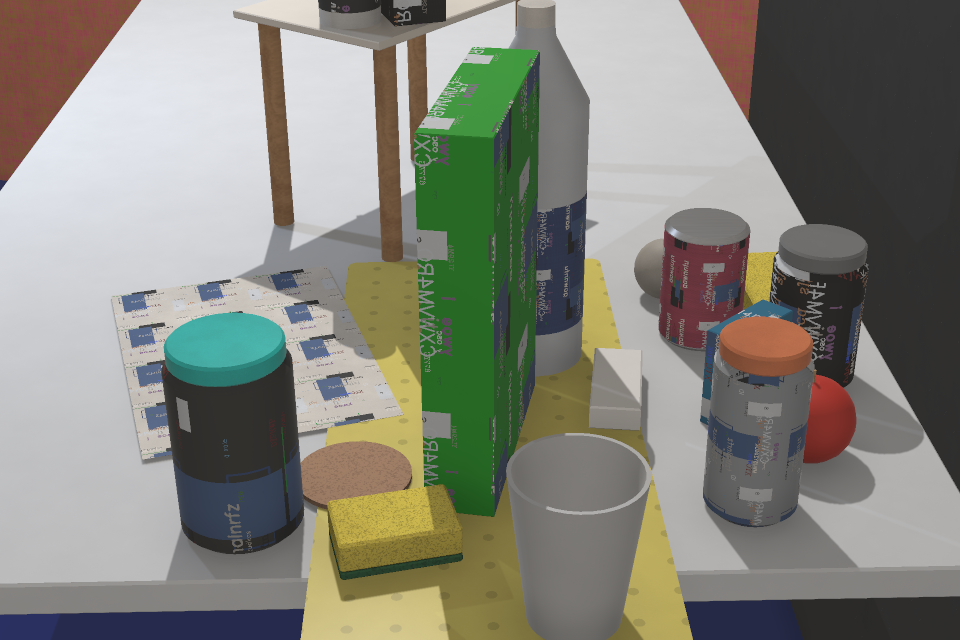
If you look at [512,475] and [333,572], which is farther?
[333,572]

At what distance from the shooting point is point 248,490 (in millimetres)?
942

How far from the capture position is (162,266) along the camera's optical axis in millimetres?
1388

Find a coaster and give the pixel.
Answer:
(353, 472)

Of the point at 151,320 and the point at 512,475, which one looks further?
the point at 151,320

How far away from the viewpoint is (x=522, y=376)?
3.572 feet

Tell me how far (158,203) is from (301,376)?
0.44 metres

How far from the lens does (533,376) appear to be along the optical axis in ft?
3.79

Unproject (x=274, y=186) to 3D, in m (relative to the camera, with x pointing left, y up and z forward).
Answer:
(0.215, 0.140, 1.448)

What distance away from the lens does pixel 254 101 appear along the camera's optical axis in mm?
1835

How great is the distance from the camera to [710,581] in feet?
3.13

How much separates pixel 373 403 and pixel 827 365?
0.38 meters

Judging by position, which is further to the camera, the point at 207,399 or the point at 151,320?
the point at 151,320

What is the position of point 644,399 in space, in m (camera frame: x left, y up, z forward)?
(-0.137, -0.066, 1.155)

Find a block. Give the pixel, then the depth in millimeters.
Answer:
[616,389], 1123 millimeters

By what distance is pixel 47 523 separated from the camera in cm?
100.6

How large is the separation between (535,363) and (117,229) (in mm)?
538

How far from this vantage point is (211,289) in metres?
1.33

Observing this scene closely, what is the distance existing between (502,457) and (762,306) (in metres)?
0.26
